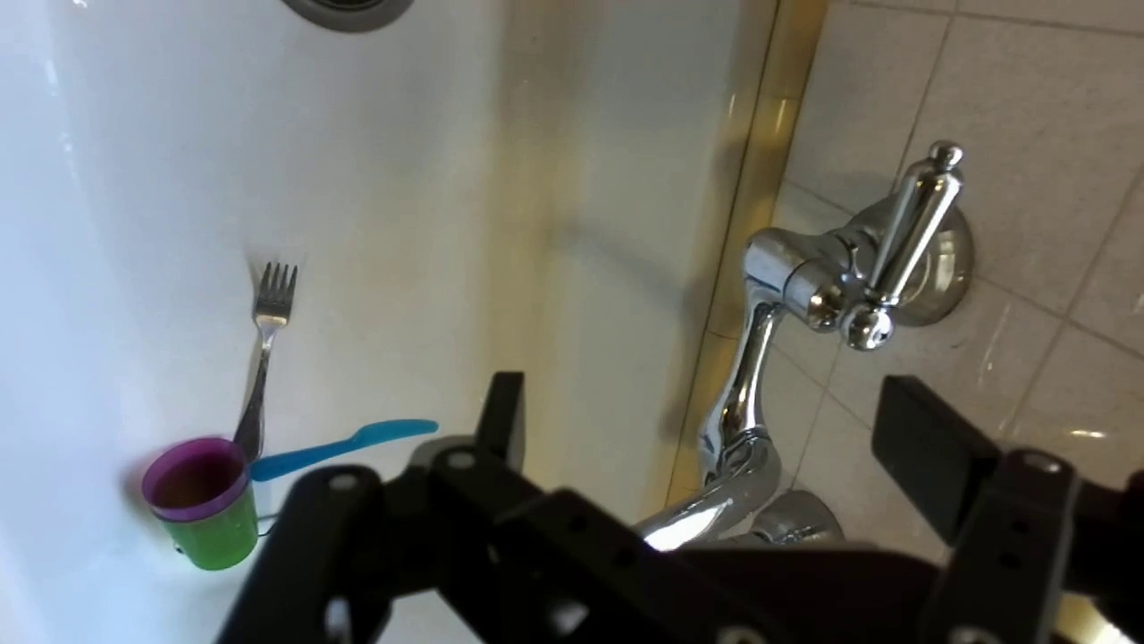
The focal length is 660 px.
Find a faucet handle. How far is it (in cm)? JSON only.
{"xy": [931, 182], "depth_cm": 23.6}
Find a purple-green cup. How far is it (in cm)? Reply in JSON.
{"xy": [197, 479], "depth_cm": 56.3}
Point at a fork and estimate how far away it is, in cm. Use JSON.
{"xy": [275, 289], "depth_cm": 53.8}
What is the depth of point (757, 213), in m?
0.458
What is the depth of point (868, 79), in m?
0.367
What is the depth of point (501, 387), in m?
0.145
